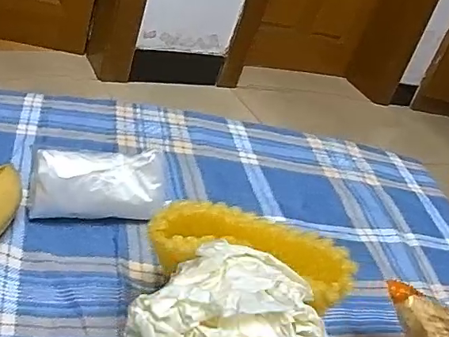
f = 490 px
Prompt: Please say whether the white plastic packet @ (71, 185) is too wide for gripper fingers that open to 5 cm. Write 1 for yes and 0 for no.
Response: 0

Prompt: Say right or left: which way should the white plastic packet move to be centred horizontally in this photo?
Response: right

